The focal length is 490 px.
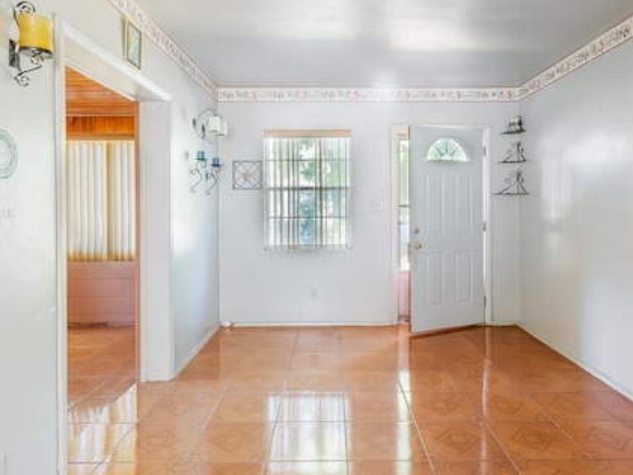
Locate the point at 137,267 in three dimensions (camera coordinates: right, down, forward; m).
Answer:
(-1.29, 0.22, 3.54)

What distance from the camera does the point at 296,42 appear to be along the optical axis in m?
3.65

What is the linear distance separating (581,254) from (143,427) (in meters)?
3.32

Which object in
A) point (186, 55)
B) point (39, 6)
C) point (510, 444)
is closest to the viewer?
point (39, 6)

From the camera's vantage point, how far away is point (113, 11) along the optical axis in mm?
2690

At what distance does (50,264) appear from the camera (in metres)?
2.00

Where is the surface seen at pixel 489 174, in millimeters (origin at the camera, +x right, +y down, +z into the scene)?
(1799, -651, 5037)

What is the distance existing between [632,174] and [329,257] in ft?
9.33

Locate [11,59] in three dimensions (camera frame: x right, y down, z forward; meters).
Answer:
(-1.09, -0.63, 1.81)

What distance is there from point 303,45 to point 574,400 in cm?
311

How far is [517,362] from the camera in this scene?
382 cm

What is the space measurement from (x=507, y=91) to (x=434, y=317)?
2.43 metres

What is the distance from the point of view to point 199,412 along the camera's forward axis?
2944mm

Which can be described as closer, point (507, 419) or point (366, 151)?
point (507, 419)

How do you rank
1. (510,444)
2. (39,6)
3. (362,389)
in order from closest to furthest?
(39,6) → (510,444) → (362,389)

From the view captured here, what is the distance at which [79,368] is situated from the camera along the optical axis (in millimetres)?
3943

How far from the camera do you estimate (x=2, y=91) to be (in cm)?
176

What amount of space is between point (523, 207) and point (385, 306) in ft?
5.72

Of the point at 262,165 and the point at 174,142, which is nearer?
the point at 174,142

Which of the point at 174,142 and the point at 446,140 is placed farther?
the point at 446,140

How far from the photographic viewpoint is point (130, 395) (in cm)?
326

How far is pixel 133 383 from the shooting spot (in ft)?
11.5

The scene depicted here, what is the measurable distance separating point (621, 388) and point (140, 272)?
135 inches
